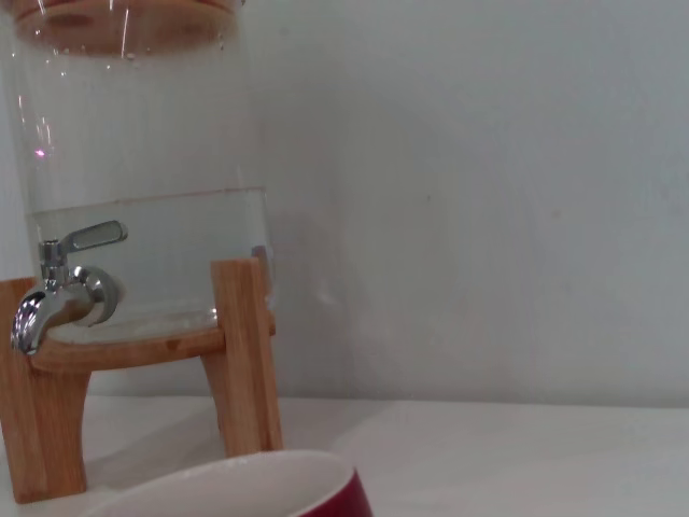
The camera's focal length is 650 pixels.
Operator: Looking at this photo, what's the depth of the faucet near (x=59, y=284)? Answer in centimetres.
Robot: Roughly 34.6 cm from the viewpoint.
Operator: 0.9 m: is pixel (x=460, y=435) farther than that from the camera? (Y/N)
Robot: N
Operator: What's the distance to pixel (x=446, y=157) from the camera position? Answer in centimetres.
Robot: Its depth is about 49.7 cm.
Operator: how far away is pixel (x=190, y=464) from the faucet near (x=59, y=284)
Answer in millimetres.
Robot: Best guess: 169 mm.
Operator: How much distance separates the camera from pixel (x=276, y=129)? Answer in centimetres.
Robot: Approximately 54.1 cm.
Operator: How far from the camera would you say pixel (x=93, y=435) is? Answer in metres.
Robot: That's 0.544 m.
